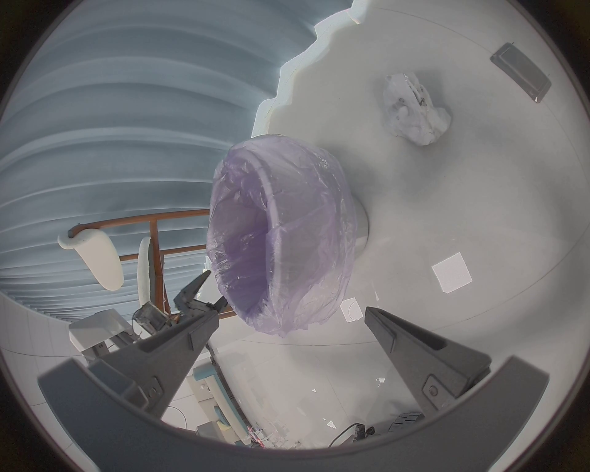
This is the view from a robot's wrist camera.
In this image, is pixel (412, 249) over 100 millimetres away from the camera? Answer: yes
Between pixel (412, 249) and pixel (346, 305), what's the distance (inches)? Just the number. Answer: 7.8
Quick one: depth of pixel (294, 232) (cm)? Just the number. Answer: 11.7
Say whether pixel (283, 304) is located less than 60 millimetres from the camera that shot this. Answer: no
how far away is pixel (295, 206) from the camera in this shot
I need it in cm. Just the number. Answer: 11.9
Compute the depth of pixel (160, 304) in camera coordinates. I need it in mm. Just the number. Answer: 399
